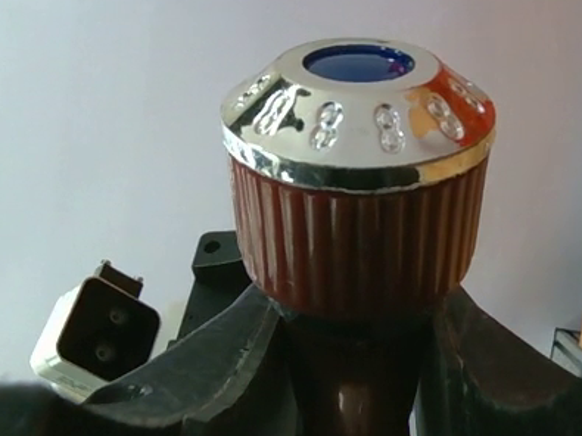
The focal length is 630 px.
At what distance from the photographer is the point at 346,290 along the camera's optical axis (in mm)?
86

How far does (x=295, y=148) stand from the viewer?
0.075m

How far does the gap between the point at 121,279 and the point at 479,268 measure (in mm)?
515

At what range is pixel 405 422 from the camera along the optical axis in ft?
0.338

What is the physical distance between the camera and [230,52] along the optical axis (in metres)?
0.715

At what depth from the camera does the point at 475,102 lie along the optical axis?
80 millimetres

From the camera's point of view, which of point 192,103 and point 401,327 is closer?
point 401,327

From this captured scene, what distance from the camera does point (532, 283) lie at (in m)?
0.722

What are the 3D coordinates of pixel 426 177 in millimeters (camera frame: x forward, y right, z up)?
(74, 16, 5)

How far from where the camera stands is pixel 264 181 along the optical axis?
8.0 cm

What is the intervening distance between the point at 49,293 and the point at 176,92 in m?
0.275

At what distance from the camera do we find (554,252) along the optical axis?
2.341 feet

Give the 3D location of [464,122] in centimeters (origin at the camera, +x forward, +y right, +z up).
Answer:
(7.7, 2.2, 1.2)

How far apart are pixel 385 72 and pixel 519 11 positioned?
0.682m

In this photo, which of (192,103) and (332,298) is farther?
(192,103)

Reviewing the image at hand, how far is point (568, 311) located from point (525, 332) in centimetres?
5.6

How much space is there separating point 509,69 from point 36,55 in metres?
0.533

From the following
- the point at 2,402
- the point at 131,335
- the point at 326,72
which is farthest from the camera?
the point at 131,335

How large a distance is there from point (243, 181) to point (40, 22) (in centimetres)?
72.9

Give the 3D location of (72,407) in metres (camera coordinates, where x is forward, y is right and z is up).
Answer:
(0.036, -0.012, -0.010)

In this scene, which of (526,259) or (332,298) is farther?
(526,259)

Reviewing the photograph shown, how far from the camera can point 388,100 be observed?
0.247ft

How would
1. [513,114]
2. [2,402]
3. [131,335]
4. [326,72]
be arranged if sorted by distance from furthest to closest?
[513,114]
[131,335]
[326,72]
[2,402]
